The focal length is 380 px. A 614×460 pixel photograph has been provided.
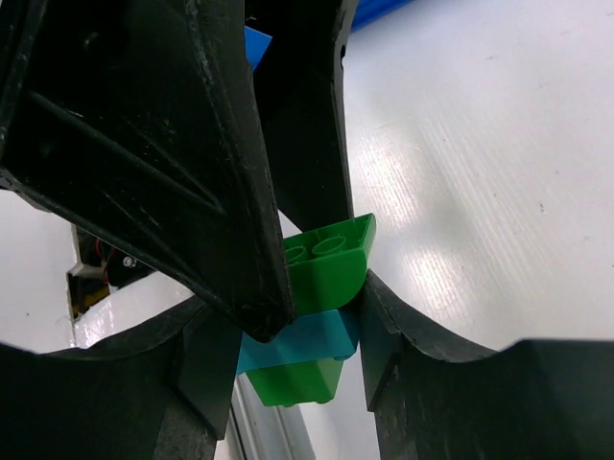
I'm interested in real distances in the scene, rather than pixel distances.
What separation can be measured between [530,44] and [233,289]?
0.356m

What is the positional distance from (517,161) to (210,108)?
29.2 centimetres

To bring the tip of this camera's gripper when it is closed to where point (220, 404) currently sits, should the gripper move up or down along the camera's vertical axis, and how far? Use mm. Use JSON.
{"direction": "down", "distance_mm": 32}

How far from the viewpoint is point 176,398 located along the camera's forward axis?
7.5 cm

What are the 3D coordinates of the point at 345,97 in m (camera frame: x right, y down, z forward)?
(0.030, -0.128, 0.368)

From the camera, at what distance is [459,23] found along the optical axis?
35.1cm

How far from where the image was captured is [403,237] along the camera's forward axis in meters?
0.315

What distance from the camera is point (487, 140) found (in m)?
0.315

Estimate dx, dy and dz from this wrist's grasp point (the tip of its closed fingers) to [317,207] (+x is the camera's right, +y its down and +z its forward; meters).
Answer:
(0.007, -0.027, 0.008)

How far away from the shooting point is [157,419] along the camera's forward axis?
2.63 inches

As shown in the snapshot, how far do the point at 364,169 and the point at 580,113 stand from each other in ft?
0.587

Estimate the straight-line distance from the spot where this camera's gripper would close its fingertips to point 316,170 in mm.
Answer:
43

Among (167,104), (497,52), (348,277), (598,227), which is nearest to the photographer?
(167,104)

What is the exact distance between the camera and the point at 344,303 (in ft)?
0.405

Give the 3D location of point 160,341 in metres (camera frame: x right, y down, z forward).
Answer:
(-0.031, 0.023, 0.075)

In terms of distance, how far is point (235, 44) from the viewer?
0.077 metres

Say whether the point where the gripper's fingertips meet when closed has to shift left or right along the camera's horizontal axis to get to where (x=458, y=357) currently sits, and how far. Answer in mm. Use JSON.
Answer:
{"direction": "right", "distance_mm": 30}

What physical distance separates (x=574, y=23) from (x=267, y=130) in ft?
1.058

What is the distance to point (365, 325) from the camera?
0.120 meters

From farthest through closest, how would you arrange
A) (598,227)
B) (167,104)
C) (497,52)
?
(497,52) > (598,227) > (167,104)

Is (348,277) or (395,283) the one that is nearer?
(348,277)

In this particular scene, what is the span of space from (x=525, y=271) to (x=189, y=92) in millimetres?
280

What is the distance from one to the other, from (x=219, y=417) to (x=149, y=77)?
3.57 inches

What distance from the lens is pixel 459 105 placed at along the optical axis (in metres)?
0.331

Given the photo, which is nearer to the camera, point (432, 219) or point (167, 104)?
point (167, 104)

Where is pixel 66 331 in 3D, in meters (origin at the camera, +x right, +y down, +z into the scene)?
(-0.265, 0.111, 0.396)

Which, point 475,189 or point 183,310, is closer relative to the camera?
point 183,310
